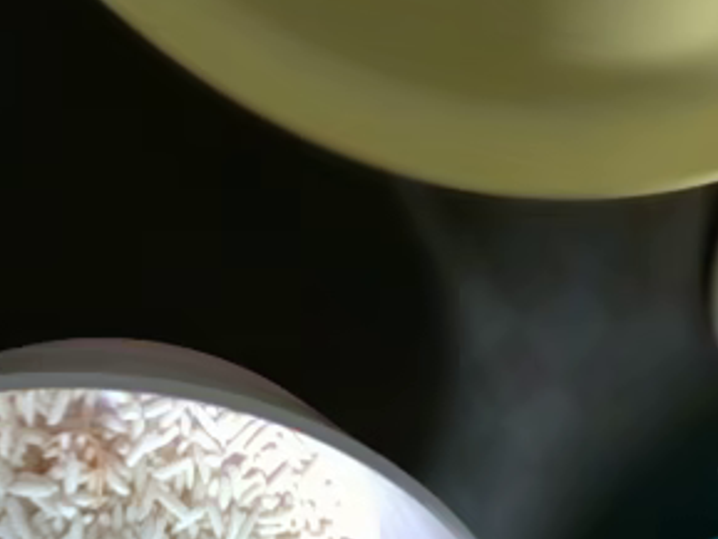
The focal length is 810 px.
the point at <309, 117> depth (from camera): 104mm.
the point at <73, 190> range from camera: 118mm.
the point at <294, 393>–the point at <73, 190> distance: 48mm.
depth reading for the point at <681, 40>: 128mm.
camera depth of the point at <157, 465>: 123mm.
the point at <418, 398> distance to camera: 139mm.
